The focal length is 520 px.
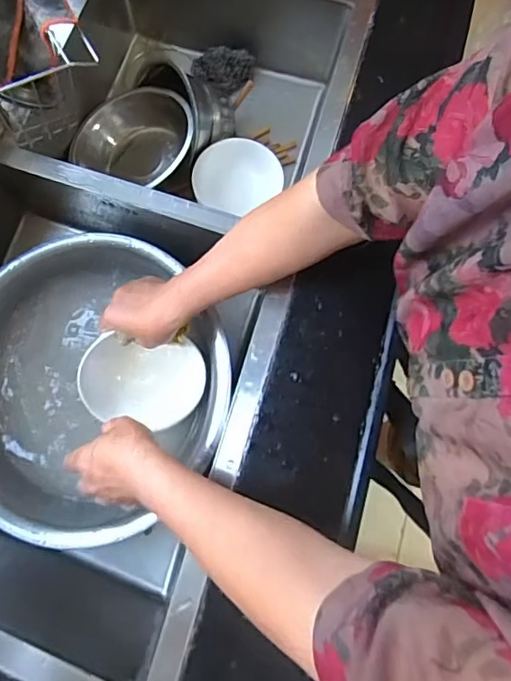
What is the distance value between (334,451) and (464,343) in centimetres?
21.6

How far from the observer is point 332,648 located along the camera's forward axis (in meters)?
0.354

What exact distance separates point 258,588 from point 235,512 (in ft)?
0.179

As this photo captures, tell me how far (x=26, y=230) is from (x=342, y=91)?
483 mm

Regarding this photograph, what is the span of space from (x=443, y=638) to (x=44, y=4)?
1.872ft

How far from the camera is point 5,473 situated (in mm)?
642

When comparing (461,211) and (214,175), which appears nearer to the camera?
(461,211)

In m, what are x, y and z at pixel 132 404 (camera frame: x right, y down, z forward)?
(-0.159, 0.070, 0.682)

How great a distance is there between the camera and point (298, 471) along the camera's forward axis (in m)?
0.529

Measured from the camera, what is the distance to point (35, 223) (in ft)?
2.364

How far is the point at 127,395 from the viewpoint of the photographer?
679 millimetres

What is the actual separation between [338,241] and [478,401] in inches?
6.62

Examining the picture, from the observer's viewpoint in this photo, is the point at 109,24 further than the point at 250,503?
Yes

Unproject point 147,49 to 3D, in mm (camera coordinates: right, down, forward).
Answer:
(-174, -472, 743)

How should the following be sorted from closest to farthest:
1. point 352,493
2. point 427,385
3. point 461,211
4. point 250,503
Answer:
1. point 461,211
2. point 427,385
3. point 250,503
4. point 352,493

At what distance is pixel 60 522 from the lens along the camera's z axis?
62.5 cm

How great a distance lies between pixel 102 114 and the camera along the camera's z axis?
654mm

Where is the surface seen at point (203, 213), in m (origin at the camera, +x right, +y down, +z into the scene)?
(-0.058, -0.140, 0.543)

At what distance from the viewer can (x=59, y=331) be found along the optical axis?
2.307 feet

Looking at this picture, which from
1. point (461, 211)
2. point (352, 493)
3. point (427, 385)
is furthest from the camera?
point (352, 493)

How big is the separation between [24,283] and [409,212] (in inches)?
19.60

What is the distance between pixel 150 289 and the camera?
1.871 ft

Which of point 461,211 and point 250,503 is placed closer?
point 461,211
